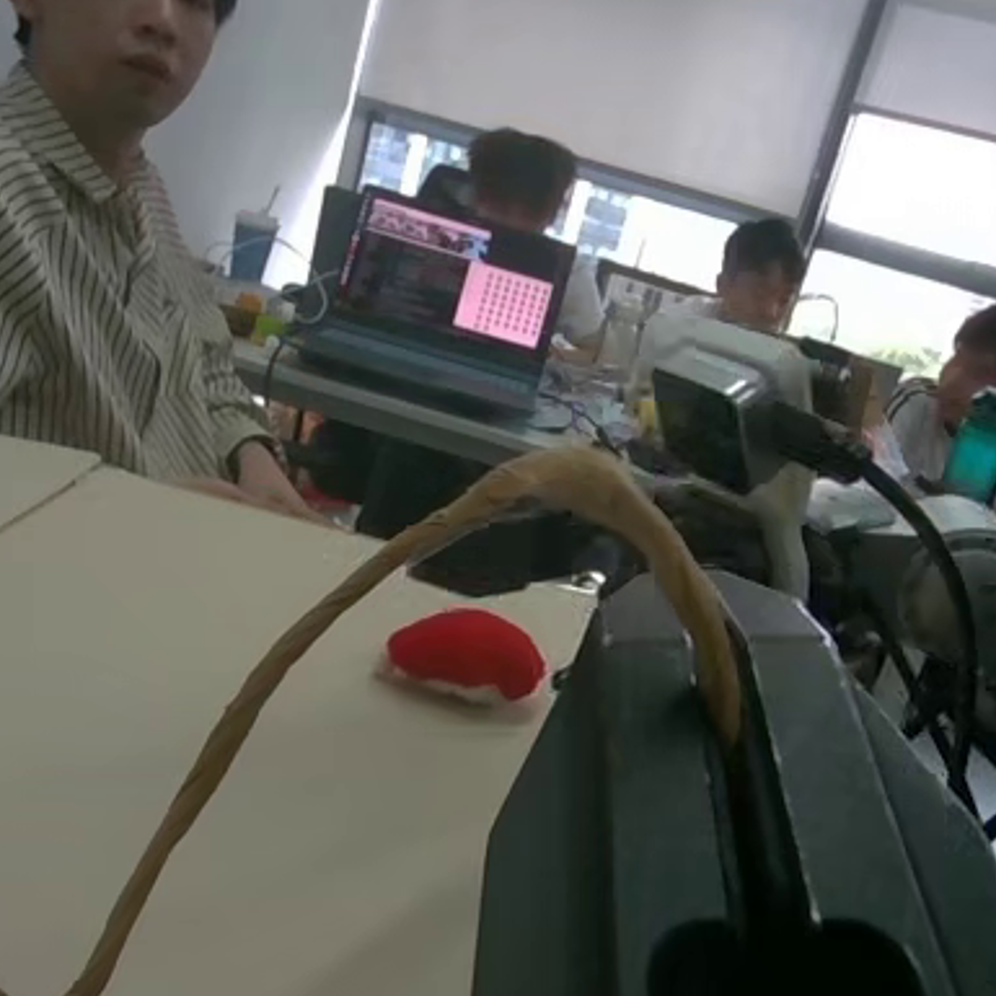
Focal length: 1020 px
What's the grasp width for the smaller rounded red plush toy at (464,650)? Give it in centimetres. 5 centimetres
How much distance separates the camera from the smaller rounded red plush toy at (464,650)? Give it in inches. 21 inches
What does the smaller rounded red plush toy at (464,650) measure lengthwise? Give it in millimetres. 86 millimetres
